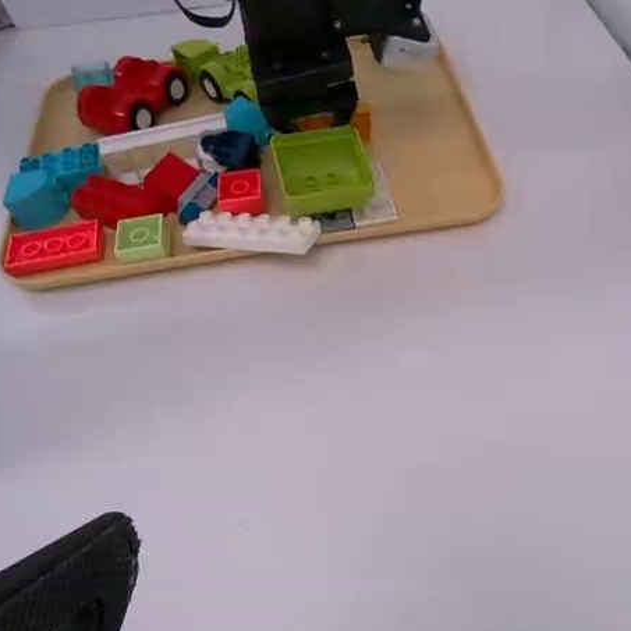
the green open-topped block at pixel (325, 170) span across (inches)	3
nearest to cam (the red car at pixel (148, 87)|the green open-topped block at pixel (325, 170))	green open-topped block
